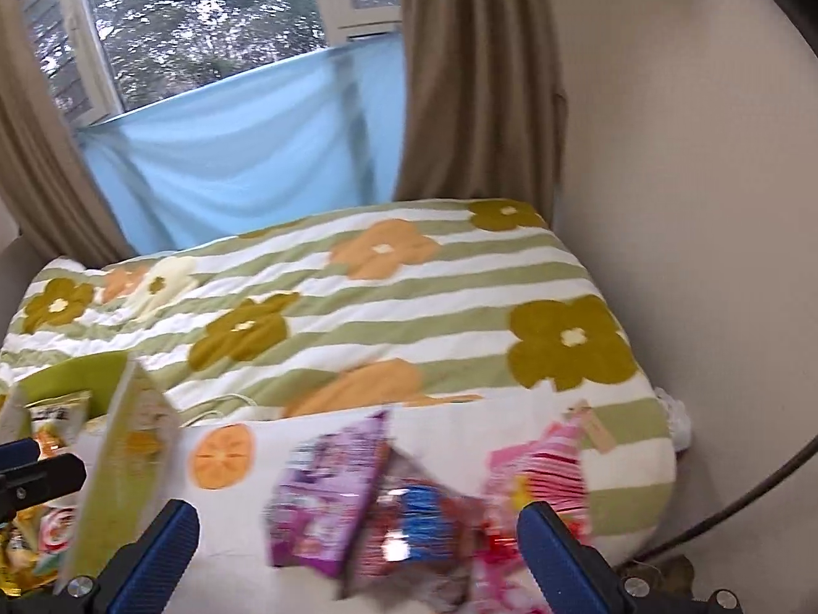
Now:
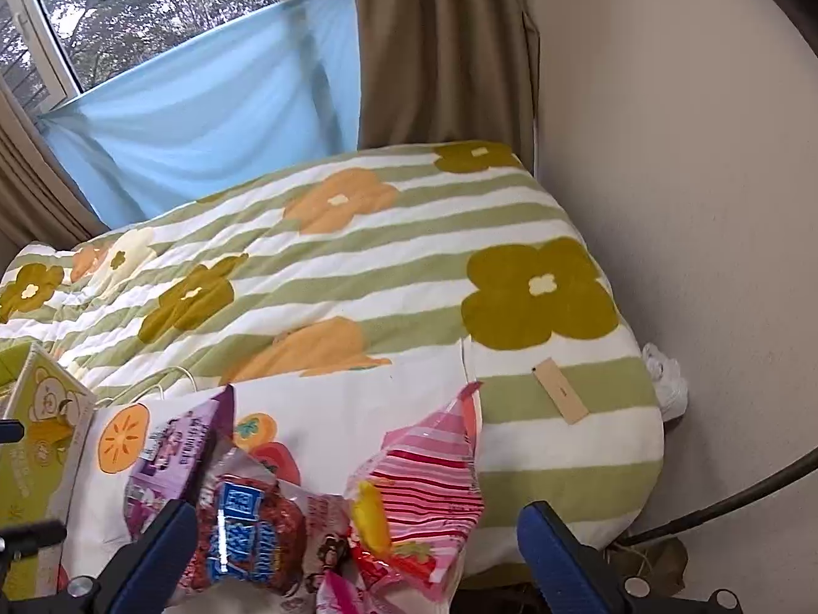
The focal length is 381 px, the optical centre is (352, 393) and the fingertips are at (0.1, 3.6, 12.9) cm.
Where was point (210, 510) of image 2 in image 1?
[398, 506]
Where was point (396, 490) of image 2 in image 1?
[543, 482]
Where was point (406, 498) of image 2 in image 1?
[549, 489]
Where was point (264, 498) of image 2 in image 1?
[437, 495]
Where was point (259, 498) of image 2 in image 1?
[439, 495]
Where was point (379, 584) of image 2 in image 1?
[503, 567]
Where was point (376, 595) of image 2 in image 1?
[503, 576]
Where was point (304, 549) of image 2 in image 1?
[460, 538]
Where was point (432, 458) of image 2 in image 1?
[565, 458]
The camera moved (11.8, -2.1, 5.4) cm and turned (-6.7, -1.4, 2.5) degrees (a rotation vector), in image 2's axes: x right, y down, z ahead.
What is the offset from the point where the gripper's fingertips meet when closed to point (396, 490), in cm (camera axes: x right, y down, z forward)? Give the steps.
Same point in image 1: (543, 482)
Lens distortion: too large to triangulate
Estimated depth ≈ 18.5 cm
Right of the camera = (x − centre x) × depth / focal length = (396 − 352) × 18.5 / 381 = 2.1 cm
Down from the camera = (y − centre y) × depth / focal length = (490 − 393) × 18.5 / 381 = 4.7 cm
Offset = (right, down, depth) − fingertips = (2.1, 4.7, 18.5) − (0.1, 3.6, 12.9) = (2.0, 1.1, 5.6) cm
Between the fingers? no
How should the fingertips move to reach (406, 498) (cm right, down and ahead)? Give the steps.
Same point in image 1: (549, 489)
Lens distortion: too large to triangulate
Estimated depth ≈ 18.3 cm
Right of the camera ≈ 2.7 cm
Down from the camera ≈ 5.2 cm
Offset = (right, down, depth) − fingertips = (2.7, 5.2, 18.3) − (0.1, 3.6, 12.9) = (2.6, 1.6, 5.4) cm
Between the fingers? no
